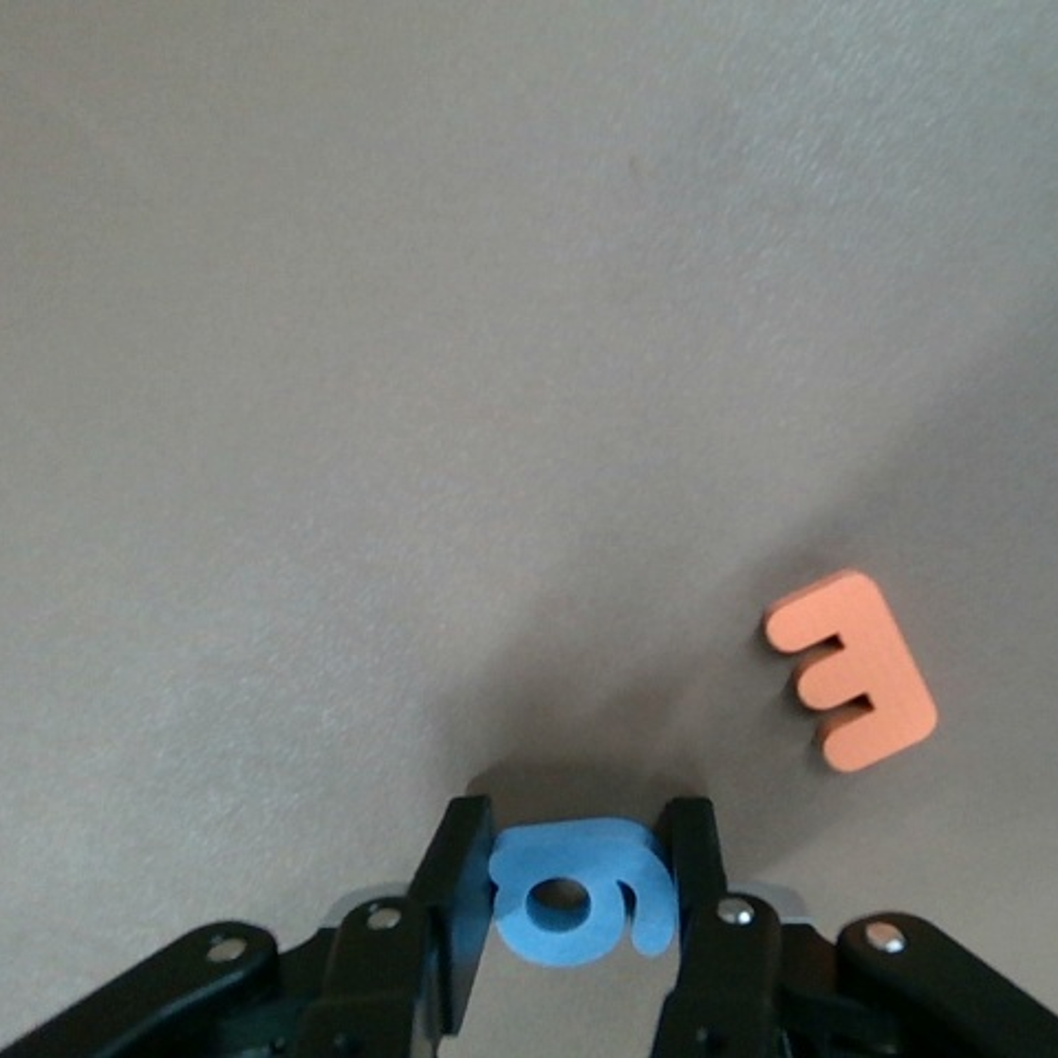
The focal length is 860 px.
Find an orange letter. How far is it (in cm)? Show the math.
Position in the image: (854, 668)
Edges: (809, 584), (892, 755)
Apparent size = √((892 - 809)² + (755 - 584)²) = 190 px
Real size ≈ 3.3 cm
Distance = focal length · real size / apparent size = 860 · 3.3 / 190 = 14.9 cm
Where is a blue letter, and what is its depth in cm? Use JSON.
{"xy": [571, 891], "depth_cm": 15.9}
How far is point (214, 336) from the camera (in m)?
0.15
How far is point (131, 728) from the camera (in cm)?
16.1
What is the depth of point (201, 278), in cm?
15.3
